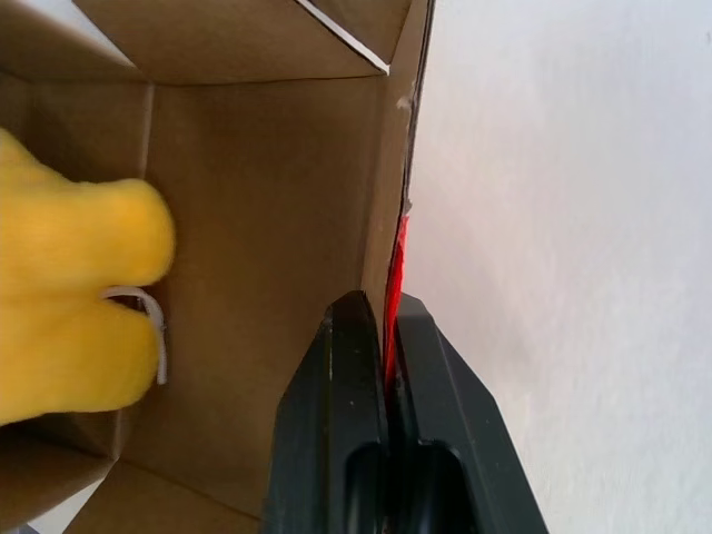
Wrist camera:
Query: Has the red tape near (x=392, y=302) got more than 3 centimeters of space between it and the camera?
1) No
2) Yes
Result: 2
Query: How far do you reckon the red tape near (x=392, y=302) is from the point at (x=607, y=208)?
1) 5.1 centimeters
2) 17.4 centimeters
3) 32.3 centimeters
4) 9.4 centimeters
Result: 4
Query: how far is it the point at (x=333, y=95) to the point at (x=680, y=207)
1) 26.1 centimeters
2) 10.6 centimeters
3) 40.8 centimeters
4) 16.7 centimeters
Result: 2
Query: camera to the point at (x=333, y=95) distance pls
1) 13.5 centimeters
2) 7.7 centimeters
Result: 1
